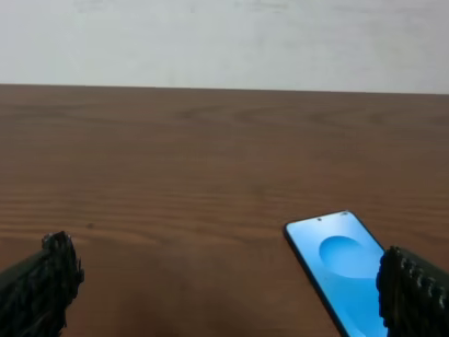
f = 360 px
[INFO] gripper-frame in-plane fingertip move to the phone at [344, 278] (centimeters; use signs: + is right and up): (9.4, -15.4)
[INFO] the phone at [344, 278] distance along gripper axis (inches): 5.4
